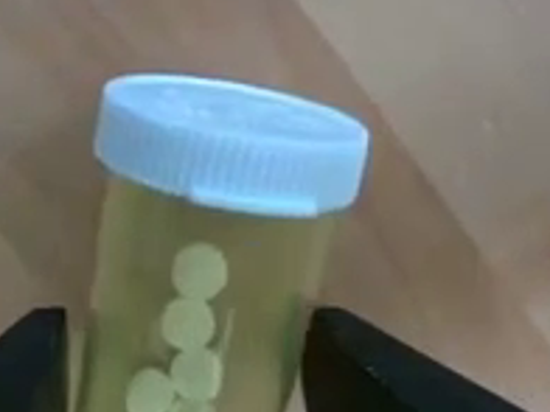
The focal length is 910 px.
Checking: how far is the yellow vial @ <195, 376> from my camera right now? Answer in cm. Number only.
9.8
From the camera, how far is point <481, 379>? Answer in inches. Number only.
4.5
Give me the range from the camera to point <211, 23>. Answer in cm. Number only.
10.1
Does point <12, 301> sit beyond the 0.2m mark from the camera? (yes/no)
no
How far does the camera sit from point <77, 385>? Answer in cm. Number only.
10.5
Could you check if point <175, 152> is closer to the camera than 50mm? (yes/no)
no
